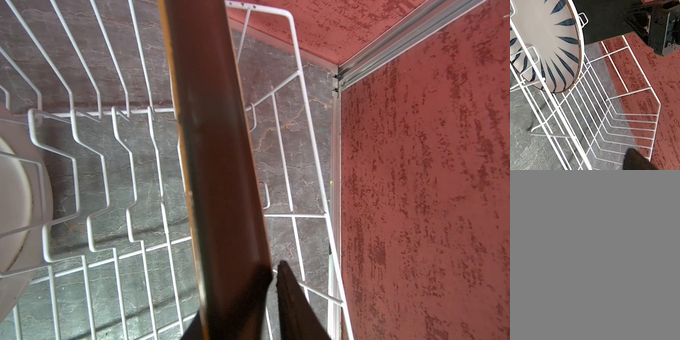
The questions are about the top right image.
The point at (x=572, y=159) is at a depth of 0.443 m.
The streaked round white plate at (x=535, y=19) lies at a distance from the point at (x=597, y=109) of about 0.345 m.
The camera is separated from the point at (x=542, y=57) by 0.297 m.
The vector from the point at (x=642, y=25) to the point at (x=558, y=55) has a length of 0.179 m.
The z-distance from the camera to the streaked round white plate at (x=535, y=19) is 0.262 m.
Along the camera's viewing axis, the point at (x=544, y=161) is 0.381 m out.
